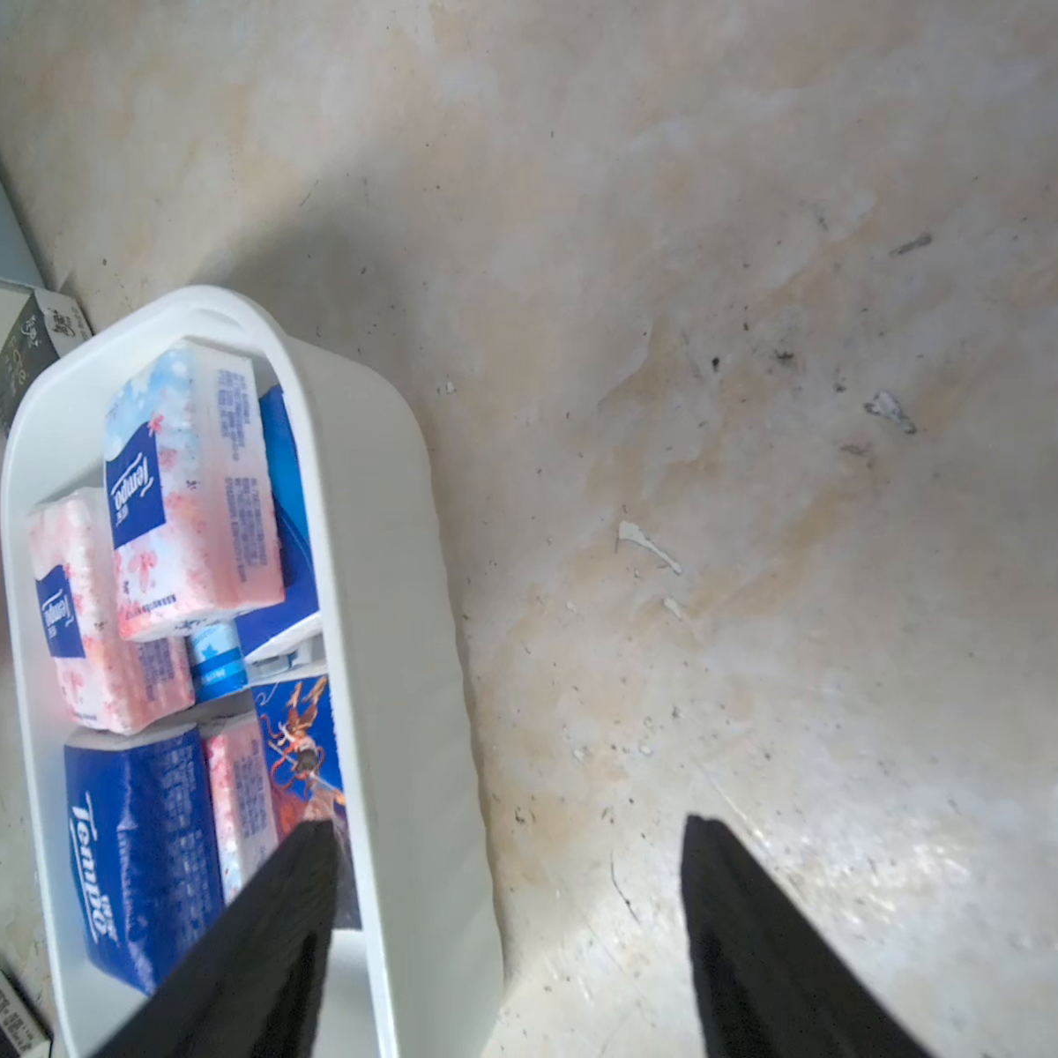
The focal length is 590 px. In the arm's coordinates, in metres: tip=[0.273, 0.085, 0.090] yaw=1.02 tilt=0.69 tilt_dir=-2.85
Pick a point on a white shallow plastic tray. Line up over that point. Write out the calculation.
White shallow plastic tray: at (413, 986)
Spot straight below the gripper: (643, 706)
Offset right in the image ≈ -0.035 m
Offset up in the image ≈ -0.051 m
Image right, in the arm's axes = (cos(yaw), sin(yaw)) = (cos(1.02), sin(1.02)) = (0.523, 0.852)
Image up, in the arm's axes = (-sin(yaw), cos(yaw)) = (-0.852, 0.523)
Move = offset right * image right + offset up * image up = -0.035 * (0.523, 0.852) + (-0.051) * (-0.852, 0.523) = (0.025, -0.056) m
New position = tip + move = (0.273, 0.085) + (0.025, -0.056) = (0.298, 0.029) m
Length of the move = sqrt(0.025^2 + (-0.056)^2) = 0.061 m
Already lined up (within 0.02 m)? 0.061 >= 0.02, so no
